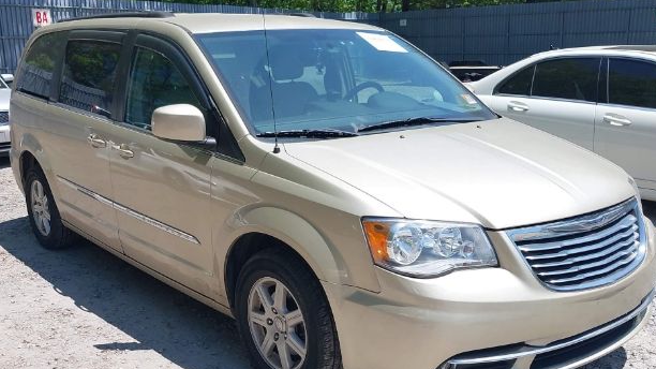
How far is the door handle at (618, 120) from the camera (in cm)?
723.0
